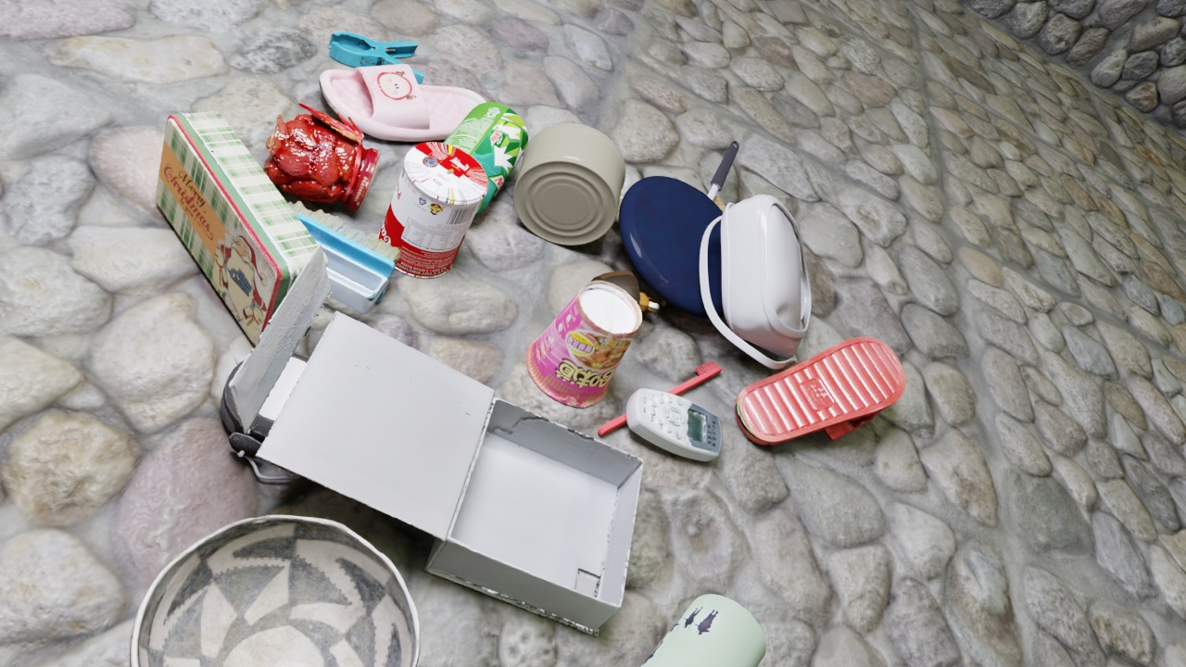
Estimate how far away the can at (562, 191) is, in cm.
101.5
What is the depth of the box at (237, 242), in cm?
76.9
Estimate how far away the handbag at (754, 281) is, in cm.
105.6
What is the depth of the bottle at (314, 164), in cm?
89.1
